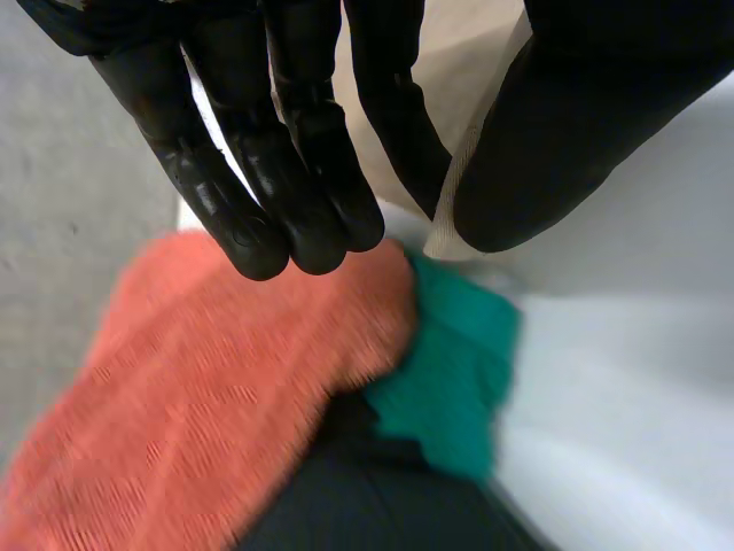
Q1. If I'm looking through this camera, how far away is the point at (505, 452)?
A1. 16.3 centimetres

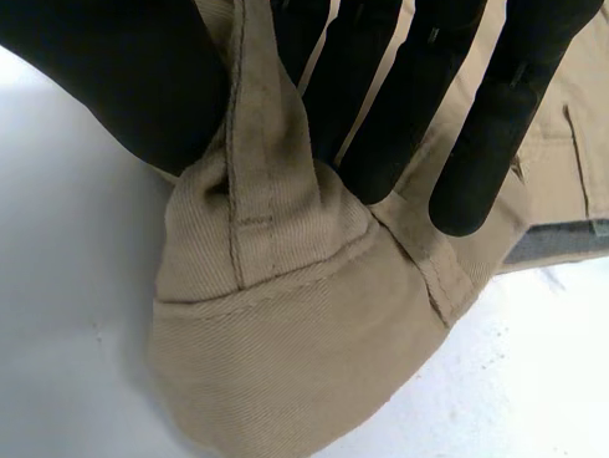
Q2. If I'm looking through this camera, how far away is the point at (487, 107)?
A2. 11.6 centimetres

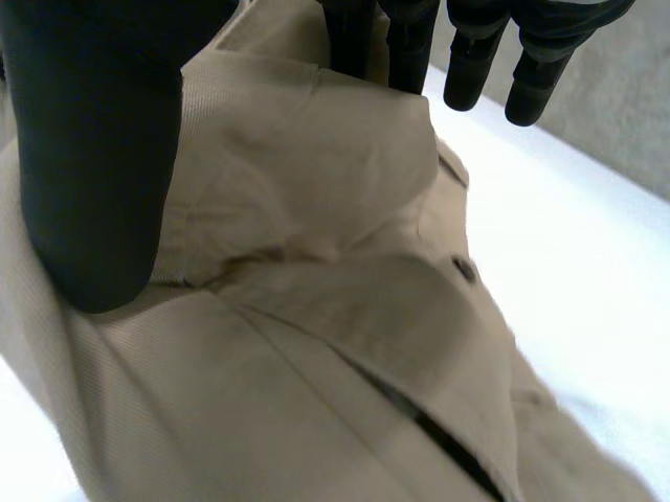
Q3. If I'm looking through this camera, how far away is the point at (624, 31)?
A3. 54.2 centimetres

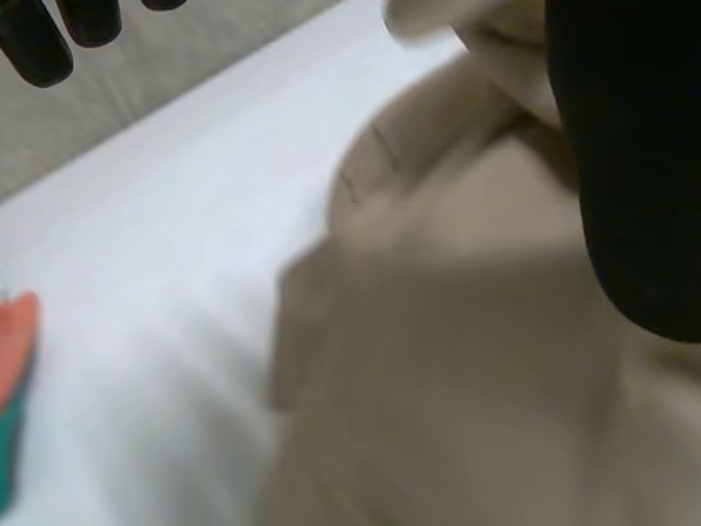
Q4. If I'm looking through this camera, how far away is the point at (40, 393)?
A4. 31.3 centimetres

